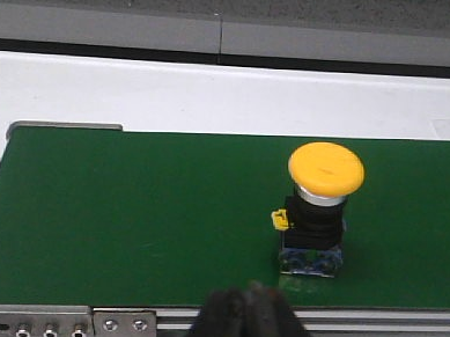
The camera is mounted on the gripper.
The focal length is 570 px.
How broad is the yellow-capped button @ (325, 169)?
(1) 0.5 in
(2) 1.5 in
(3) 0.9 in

(2)

